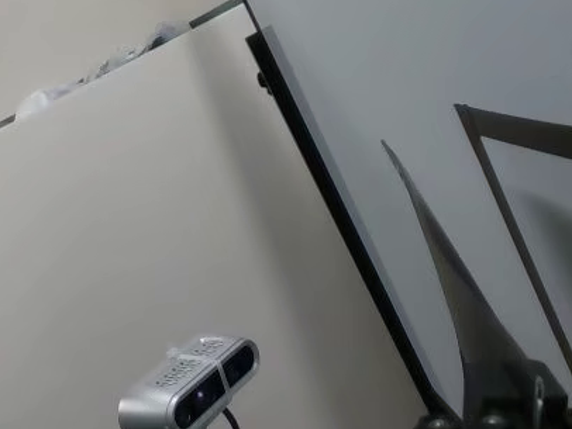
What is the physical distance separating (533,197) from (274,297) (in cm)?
75.0

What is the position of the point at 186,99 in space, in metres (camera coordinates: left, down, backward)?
(0.127, -0.148, -1.100)

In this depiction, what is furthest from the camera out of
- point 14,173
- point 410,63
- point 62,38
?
point 62,38

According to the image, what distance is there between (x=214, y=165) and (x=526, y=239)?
0.708 meters

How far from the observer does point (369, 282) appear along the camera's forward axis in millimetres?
999

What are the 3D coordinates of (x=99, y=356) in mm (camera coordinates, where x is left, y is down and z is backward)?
(244, 186, -1113)

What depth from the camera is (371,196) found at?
2.580ft

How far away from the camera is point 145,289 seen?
111.3 cm

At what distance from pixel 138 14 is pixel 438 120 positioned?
0.823 metres

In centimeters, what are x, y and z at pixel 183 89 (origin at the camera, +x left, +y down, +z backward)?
(13.1, -16.0, -109.9)

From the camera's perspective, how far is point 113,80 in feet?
3.591

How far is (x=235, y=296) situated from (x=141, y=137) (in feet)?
0.789

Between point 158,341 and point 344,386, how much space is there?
0.845ft

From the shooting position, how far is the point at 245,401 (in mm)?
1135

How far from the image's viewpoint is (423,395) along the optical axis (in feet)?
3.414

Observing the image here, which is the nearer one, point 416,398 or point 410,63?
point 410,63

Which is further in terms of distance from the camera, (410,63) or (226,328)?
(226,328)

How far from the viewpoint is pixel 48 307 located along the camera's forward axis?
110.3 cm

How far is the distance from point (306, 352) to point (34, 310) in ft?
1.178

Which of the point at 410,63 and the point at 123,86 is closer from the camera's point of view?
the point at 410,63

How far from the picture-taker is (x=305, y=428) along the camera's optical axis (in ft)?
3.758

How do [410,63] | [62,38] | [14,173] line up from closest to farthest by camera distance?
[410,63] → [14,173] → [62,38]

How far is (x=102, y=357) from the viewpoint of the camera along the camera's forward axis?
3.652ft
